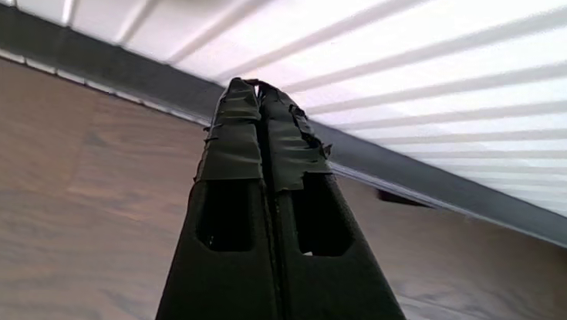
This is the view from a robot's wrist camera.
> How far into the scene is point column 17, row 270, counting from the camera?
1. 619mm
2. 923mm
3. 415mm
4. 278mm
3.
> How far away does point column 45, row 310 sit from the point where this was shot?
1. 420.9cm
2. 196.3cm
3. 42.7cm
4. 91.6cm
3.
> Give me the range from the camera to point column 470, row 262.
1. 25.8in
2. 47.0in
1.
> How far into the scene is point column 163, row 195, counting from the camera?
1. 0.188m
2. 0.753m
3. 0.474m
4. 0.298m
3.
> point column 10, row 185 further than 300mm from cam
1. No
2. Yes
2.
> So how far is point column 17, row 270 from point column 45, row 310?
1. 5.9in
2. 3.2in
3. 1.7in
3.
